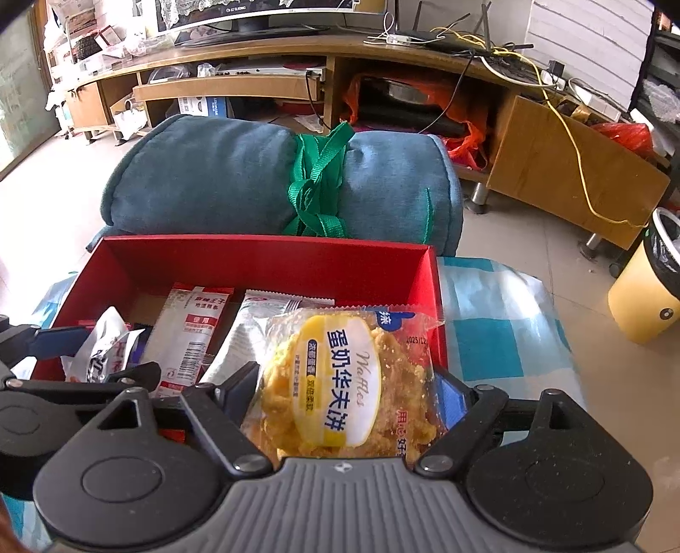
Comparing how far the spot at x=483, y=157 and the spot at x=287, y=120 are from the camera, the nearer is the spot at x=483, y=157.
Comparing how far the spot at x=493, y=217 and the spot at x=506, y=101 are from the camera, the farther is the spot at x=493, y=217.
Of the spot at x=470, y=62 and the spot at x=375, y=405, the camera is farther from the spot at x=470, y=62.
